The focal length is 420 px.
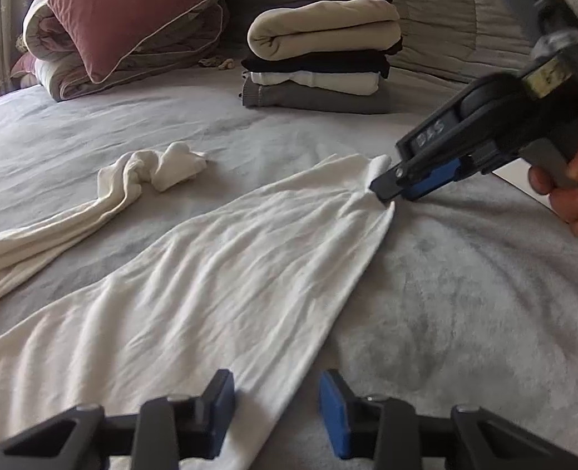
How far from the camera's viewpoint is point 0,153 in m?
0.50

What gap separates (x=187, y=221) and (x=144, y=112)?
1.192 ft

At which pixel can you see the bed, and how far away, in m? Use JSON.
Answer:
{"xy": [475, 335], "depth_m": 0.182}

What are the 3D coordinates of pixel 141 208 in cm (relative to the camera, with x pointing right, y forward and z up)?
(-11.1, 30.2, 2.2)

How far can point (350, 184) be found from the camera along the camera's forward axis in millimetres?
329

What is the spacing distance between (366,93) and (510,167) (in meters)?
0.23

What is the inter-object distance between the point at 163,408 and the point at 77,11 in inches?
34.75

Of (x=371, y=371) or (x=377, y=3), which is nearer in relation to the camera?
(x=371, y=371)

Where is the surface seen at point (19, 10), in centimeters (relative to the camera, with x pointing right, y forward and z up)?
(-142.3, 166.1, 127.2)

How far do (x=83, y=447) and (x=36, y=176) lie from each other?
0.42 m

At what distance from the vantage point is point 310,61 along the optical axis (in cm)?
49.6

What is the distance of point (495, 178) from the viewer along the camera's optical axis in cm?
33.5

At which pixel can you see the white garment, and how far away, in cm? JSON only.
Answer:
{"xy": [196, 302], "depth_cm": 20.4}

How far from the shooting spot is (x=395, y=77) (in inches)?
26.37

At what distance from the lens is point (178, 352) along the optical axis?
0.17 meters

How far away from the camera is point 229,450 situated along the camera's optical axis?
0.13 m

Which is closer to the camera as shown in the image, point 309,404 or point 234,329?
point 309,404

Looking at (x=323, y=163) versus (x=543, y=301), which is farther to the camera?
(x=323, y=163)

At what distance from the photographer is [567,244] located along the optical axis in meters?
0.24
